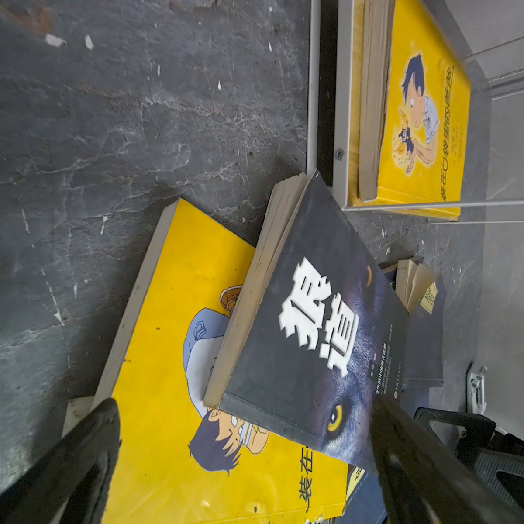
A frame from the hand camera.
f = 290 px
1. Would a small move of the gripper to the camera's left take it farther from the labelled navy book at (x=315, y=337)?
yes
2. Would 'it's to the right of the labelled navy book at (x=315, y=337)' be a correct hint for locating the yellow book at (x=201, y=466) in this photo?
no
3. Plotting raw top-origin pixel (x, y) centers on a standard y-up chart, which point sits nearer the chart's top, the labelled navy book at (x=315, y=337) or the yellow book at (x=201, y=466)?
the yellow book
